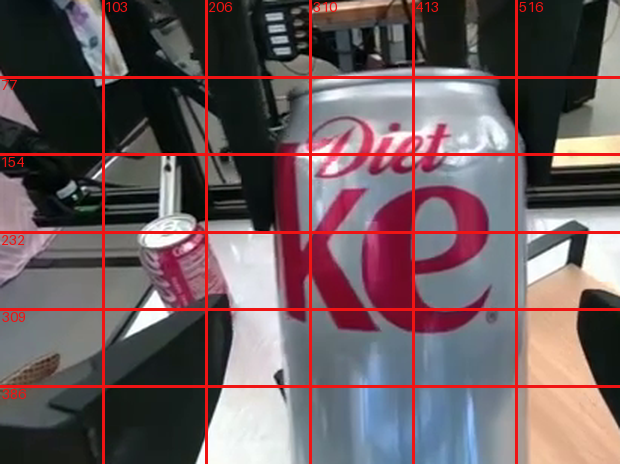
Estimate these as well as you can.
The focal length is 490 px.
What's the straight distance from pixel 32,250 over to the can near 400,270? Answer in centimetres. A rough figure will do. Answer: approx 257 cm
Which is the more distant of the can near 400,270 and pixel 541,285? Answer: That would be pixel 541,285.
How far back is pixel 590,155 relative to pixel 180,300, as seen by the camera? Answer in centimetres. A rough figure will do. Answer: Approximately 17 cm.
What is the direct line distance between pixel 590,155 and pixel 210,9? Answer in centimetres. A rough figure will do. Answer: Estimated: 69 cm.
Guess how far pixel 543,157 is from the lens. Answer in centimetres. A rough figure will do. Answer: 12 cm.
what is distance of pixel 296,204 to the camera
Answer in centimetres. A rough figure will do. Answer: Maybe 11 cm.
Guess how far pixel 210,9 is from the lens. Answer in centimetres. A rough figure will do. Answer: Around 11 cm.
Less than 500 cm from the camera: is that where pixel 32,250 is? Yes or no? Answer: Yes
